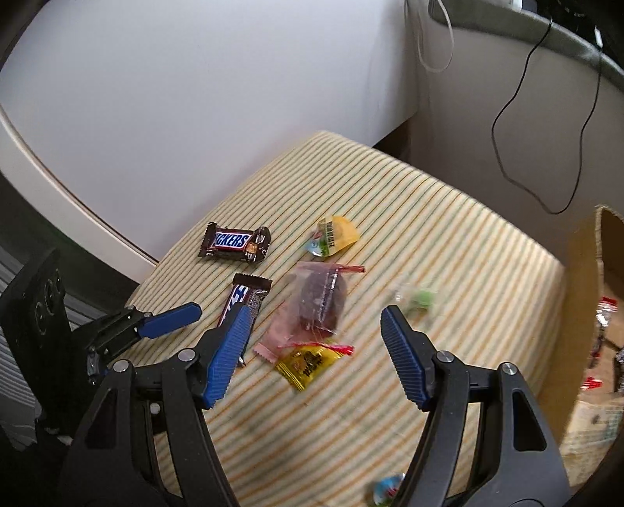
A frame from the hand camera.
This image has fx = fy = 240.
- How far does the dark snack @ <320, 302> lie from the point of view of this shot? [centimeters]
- Somewhere near 15.9 centimeters.
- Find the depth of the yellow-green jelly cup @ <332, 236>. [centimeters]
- The yellow-green jelly cup @ <332, 236> sits about 20.0 centimeters away.
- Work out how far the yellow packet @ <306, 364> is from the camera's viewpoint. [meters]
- Around 0.161 meters.
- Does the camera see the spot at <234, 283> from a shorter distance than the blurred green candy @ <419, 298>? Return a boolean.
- false
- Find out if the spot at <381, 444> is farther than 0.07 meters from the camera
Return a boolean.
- true
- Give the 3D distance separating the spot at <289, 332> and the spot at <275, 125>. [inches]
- Around 10.6 inches, point to point.
